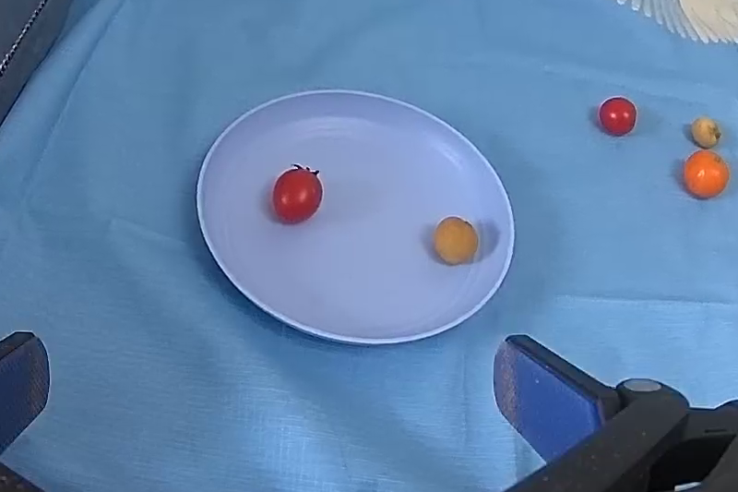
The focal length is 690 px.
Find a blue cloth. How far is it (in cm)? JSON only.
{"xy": [190, 410], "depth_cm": 33.5}
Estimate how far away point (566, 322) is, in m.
0.392
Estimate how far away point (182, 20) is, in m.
0.543
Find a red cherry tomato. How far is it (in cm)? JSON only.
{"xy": [297, 188], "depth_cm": 41.4}
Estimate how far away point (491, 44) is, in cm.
56.5
